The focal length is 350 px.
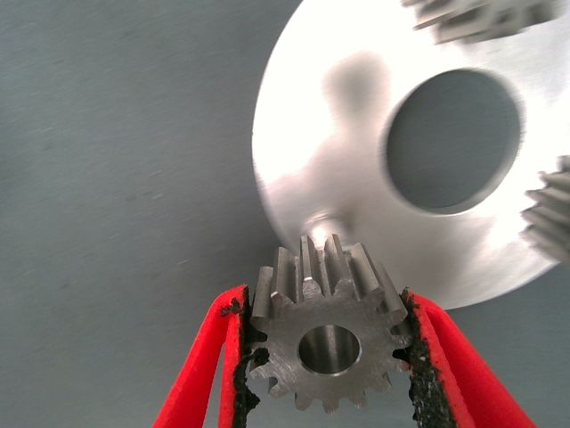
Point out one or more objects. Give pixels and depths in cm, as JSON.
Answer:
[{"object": "shiny disc", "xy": [304, 161], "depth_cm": 12.5}, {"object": "gear", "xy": [304, 334], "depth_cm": 8.1}, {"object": "dark mat", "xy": [116, 177], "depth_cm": 13.1}, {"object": "small stud", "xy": [321, 219], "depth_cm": 13.3}]

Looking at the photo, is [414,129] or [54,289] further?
[54,289]

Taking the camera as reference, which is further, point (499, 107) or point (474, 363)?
point (499, 107)

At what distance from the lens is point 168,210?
0.448 feet

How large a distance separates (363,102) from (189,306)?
0.11m

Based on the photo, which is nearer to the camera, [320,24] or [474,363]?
[474,363]

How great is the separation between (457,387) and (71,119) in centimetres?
14.2

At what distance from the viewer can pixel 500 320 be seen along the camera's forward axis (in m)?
0.16

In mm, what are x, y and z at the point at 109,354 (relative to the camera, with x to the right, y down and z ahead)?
(-85, 64, 162)

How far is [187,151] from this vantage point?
0.421 ft

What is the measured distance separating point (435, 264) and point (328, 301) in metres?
0.08

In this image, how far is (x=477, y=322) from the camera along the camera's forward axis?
0.525 ft

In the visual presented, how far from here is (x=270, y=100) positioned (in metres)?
0.12

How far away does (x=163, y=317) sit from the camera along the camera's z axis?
15.5 centimetres

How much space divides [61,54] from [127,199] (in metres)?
0.05

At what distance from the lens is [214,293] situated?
0.15 meters

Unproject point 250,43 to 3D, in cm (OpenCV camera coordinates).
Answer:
(-1.3, -5.9, 11.6)

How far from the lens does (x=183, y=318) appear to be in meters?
0.15
